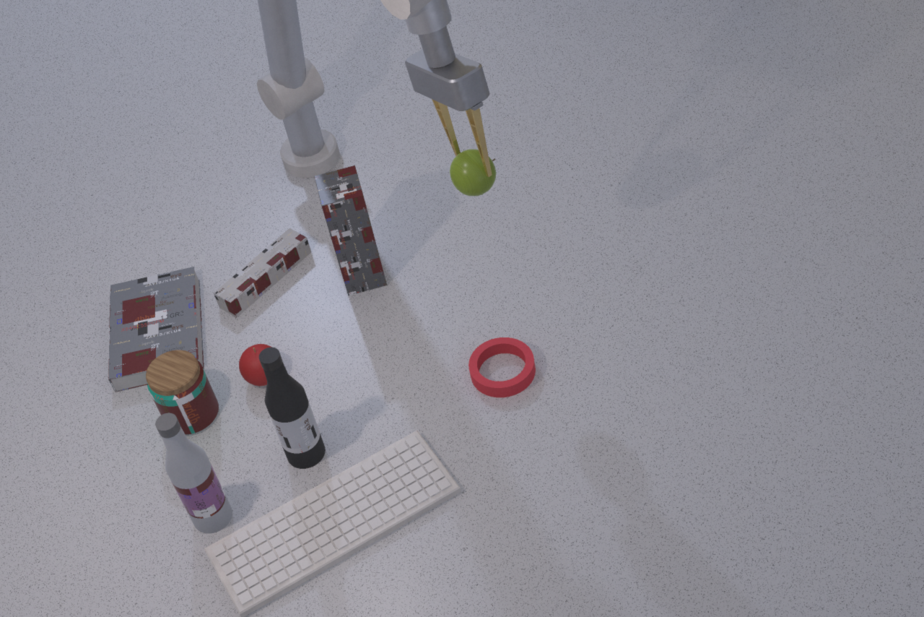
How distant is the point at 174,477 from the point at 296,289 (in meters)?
0.507

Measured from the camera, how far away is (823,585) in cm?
177.5

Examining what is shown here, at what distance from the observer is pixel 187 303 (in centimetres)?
225.2

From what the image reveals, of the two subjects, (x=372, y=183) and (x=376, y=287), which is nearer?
(x=376, y=287)

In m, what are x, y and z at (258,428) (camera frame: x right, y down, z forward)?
(-0.318, 0.186, 2.092)

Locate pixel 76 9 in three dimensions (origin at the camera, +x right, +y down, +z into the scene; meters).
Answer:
(-0.853, -0.663, 2.971)

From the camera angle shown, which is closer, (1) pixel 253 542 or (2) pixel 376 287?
(1) pixel 253 542

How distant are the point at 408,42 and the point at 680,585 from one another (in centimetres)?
134.9

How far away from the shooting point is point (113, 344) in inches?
87.04

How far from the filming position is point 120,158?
2592mm

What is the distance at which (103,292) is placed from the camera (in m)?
2.347

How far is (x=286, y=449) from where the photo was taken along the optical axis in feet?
6.564

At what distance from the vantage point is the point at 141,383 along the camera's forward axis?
85.91 inches

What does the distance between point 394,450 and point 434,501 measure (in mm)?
112

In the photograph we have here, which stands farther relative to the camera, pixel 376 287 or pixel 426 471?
pixel 376 287

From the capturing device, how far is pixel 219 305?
2274 millimetres

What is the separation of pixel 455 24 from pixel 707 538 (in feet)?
4.284

